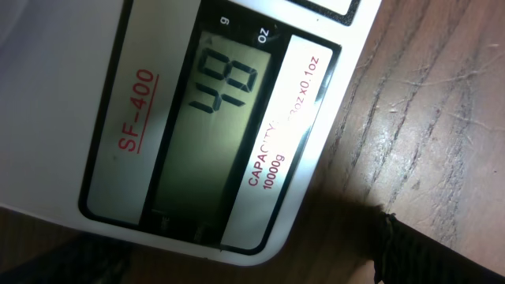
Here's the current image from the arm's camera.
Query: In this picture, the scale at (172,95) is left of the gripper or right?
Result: left
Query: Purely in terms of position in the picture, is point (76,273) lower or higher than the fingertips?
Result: lower
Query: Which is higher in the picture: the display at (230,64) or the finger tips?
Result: the display at (230,64)
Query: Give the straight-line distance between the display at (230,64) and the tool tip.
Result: ~6.1 cm
